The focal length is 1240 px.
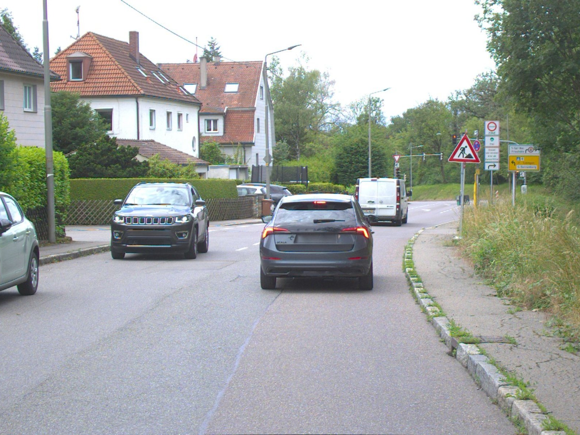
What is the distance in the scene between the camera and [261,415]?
28.6 feet

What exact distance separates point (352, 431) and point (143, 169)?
49836mm

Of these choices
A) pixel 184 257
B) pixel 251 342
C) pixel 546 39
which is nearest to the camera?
pixel 251 342

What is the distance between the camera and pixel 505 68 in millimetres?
38584

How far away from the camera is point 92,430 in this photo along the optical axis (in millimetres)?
8072

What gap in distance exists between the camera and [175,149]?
68.2 metres

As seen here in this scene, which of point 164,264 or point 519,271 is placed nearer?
point 519,271

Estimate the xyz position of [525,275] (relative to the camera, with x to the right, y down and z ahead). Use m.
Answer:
(3.02, 0.74, 15.91)

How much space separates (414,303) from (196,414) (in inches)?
353

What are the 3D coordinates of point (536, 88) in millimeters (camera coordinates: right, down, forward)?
(7582, -3936, 38097)

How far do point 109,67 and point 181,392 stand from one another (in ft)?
221

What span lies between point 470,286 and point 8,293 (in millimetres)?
7119

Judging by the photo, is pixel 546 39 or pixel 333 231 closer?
pixel 333 231

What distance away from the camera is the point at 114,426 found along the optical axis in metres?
8.13

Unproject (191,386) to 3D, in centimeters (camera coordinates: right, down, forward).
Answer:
(-78, 134, 988)

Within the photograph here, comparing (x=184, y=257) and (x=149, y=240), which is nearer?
(x=149, y=240)

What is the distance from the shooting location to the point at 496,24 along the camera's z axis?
38258mm

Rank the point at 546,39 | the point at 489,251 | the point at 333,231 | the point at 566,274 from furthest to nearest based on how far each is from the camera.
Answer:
the point at 546,39, the point at 489,251, the point at 333,231, the point at 566,274

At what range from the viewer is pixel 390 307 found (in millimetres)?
16551

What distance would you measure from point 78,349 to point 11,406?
316 cm

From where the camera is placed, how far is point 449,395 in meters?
9.61

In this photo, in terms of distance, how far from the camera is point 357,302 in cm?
1735

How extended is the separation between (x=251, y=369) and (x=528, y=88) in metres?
28.2
